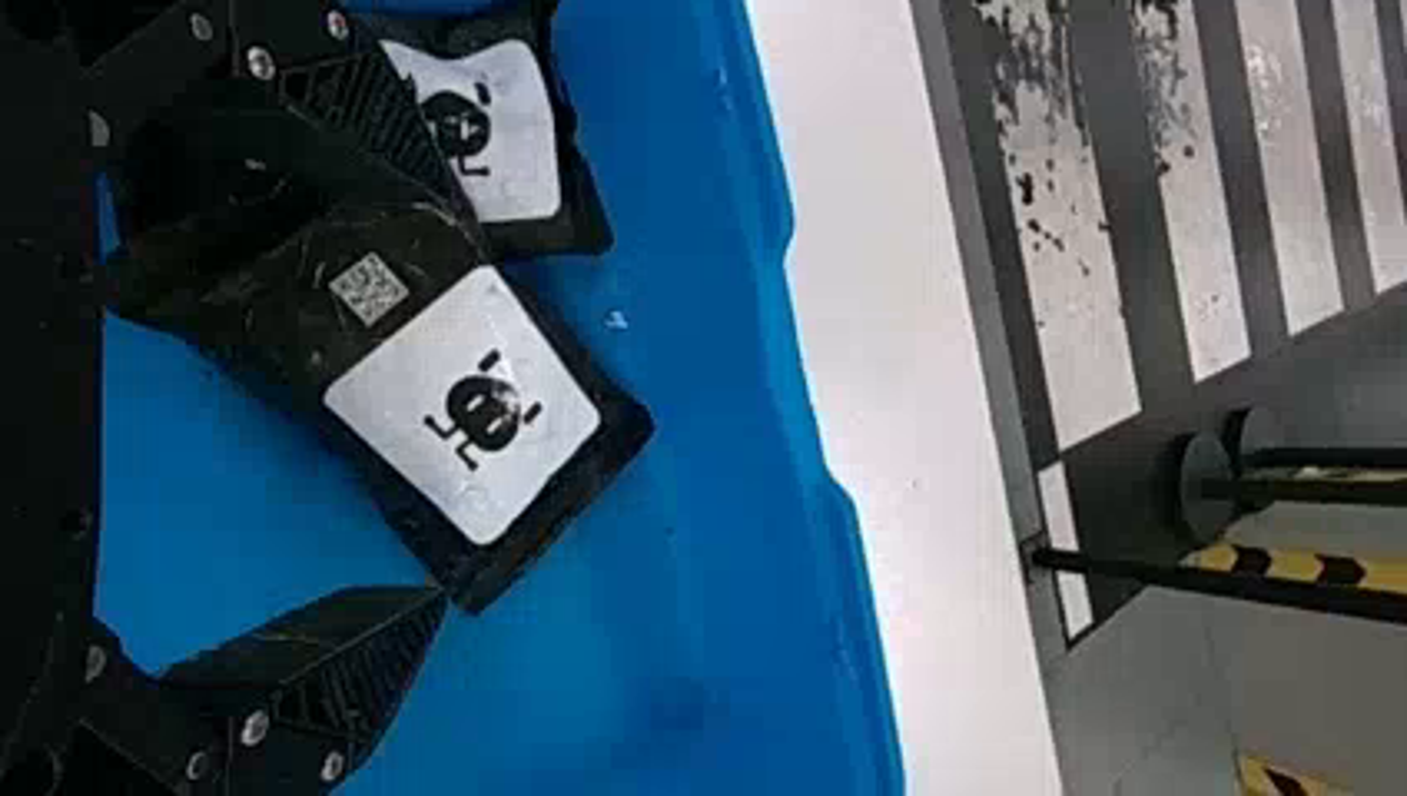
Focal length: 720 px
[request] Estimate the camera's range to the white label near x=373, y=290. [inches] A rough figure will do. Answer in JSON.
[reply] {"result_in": 7}
